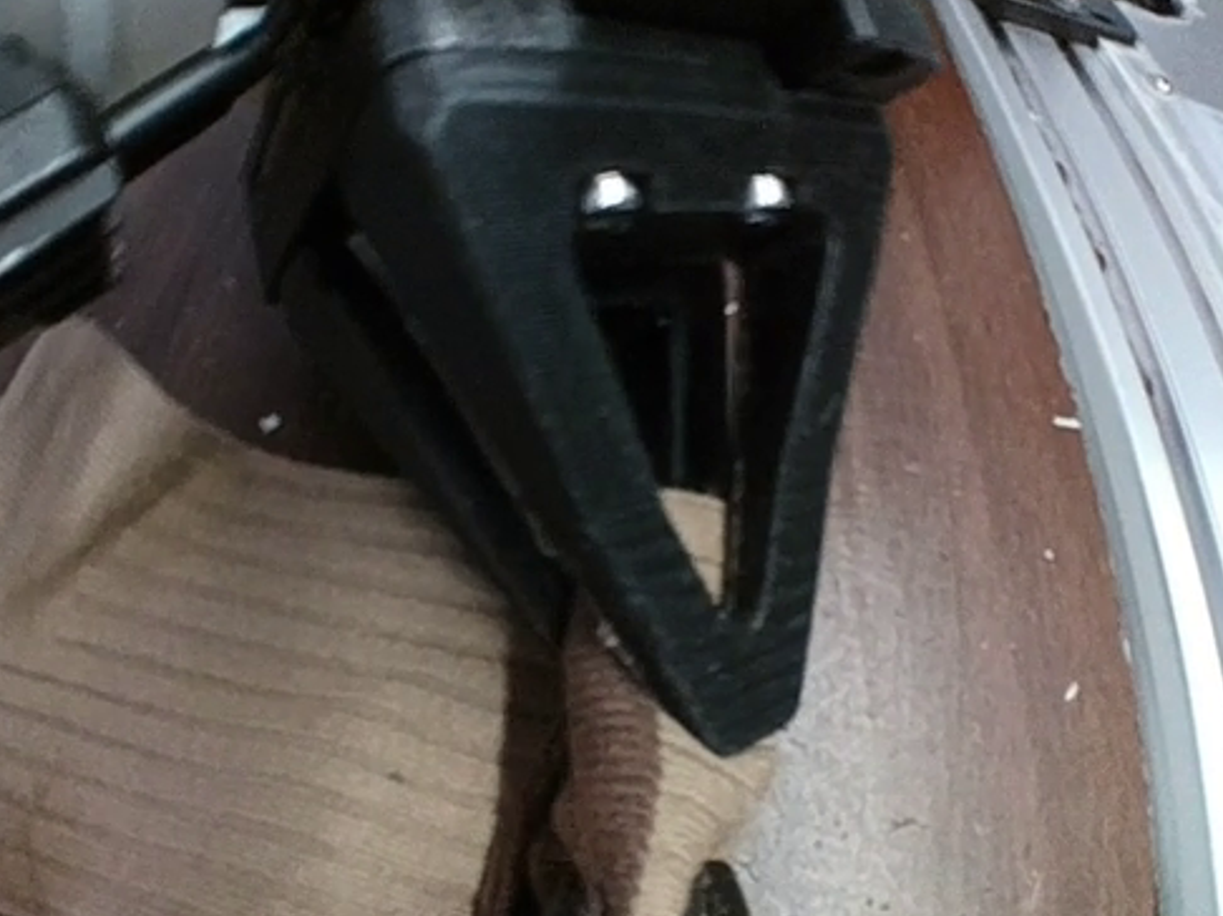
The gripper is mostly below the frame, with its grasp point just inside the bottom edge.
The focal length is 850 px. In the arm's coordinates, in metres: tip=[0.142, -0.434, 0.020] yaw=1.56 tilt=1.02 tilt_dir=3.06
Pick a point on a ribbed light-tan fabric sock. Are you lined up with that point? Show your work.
Ribbed light-tan fabric sock: pixel (174, 703)
Where the gripper would land, going straight down: (634, 903)
Offset right in the image ≈ -0.068 m
Offset up in the image ≈ 0.021 m
Image right, in the arm's axes = (cos(yaw), sin(yaw)) = (cos(1.56), sin(1.56)) = (0.011, 1.000)
Image up, in the arm's axes = (-sin(yaw), cos(yaw)) = (-1.000, 0.011)
Move = offset right × image right + offset up × image up = -0.068 × (0.011, 1.000) + 0.021 × (-1.000, 0.011) = (-0.022, -0.068) m
New position = tip + move = (0.142, -0.434) + (-0.022, -0.068) = (0.120, -0.502) m
Length of the move = √((-0.022)² + (-0.068)²) = 0.071 m
Lined up (within 0.02 m)? 0.071 ≥ 0.02, so no
